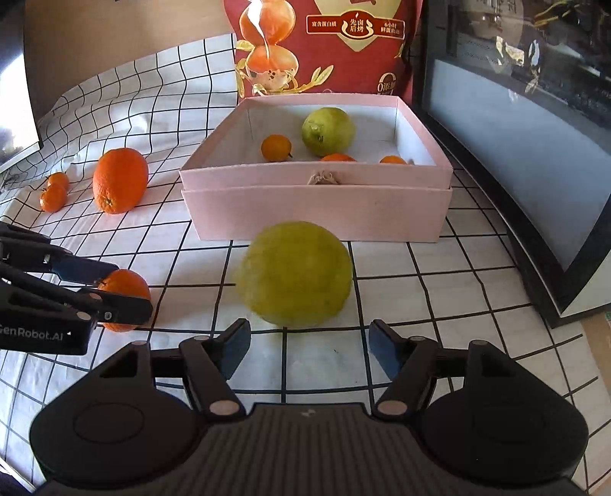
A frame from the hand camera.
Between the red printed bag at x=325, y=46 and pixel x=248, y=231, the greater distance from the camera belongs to the red printed bag at x=325, y=46.
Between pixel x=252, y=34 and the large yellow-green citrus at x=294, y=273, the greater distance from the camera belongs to pixel x=252, y=34.
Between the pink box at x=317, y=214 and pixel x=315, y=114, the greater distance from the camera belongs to pixel x=315, y=114.
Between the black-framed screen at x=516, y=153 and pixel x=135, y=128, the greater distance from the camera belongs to pixel x=135, y=128.
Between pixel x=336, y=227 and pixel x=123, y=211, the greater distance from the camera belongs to pixel x=123, y=211.
